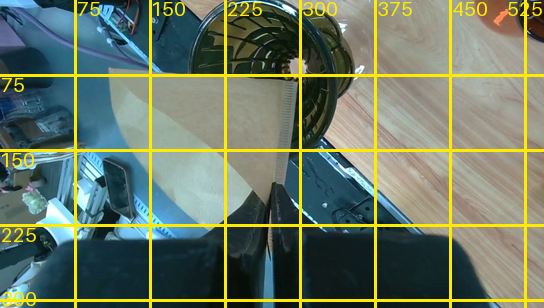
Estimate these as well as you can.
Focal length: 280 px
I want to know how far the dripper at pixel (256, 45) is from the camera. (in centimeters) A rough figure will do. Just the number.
20
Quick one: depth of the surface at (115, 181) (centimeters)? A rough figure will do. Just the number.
66
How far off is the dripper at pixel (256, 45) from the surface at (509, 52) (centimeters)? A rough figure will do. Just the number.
26
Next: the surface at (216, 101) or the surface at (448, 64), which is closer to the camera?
surface at (216, 101)
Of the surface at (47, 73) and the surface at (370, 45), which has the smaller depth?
surface at (370, 45)
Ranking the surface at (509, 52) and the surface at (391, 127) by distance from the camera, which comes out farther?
surface at (391, 127)
